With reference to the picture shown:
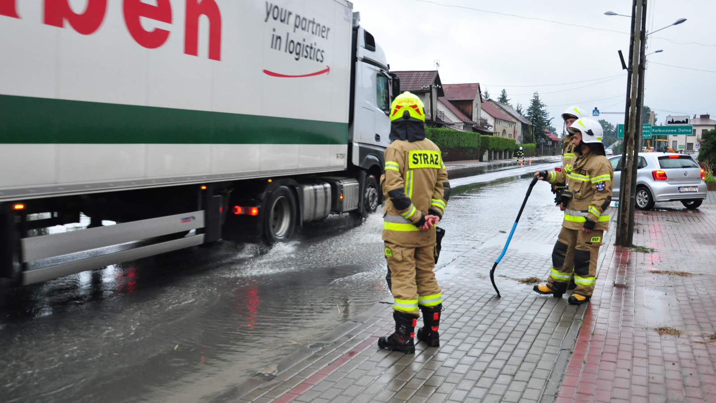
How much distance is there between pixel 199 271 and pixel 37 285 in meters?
1.79

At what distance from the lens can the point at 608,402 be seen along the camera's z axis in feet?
12.7

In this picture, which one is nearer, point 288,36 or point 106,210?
point 106,210

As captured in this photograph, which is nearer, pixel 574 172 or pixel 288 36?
pixel 574 172

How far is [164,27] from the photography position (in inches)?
244

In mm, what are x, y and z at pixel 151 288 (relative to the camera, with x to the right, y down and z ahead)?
(-2280, 963, 6691)

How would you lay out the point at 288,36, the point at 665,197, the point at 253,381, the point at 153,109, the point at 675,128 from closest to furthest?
the point at 253,381 < the point at 153,109 < the point at 288,36 < the point at 665,197 < the point at 675,128

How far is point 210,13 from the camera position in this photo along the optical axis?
6.84 m

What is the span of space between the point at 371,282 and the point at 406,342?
2510 mm

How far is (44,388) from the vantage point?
403cm

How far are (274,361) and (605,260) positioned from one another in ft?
19.0

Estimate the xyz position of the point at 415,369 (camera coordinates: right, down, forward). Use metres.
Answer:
(0.41, 1.22, 4.39)

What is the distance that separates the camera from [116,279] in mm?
7027

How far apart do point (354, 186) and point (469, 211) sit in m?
4.46

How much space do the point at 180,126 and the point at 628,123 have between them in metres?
7.08

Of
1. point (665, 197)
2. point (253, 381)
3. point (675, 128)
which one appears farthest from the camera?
point (675, 128)

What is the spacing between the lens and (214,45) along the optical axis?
273 inches

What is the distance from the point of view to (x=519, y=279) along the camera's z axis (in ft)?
24.1

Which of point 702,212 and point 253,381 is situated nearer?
point 253,381

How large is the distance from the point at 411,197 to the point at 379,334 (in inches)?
48.9

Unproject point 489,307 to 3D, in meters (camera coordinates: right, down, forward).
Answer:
(1.31, 1.06, 6.03)

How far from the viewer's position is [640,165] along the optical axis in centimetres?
1627

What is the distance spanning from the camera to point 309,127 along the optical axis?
9.20 meters
